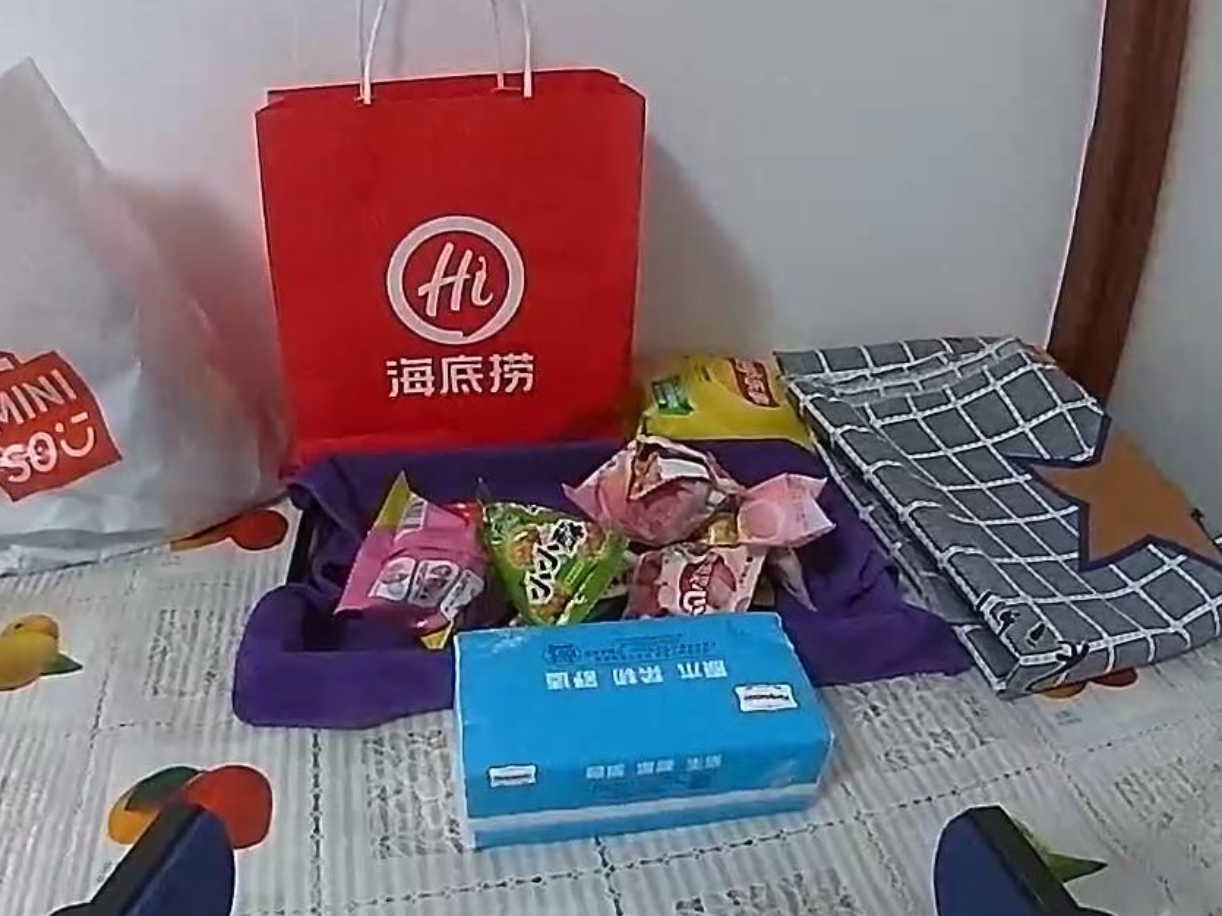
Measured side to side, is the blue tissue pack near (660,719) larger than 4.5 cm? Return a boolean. True
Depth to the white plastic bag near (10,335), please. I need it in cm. 42.5 cm
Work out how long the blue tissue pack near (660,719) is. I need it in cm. 15.2 cm
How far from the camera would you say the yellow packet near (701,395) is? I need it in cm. 64.8 cm
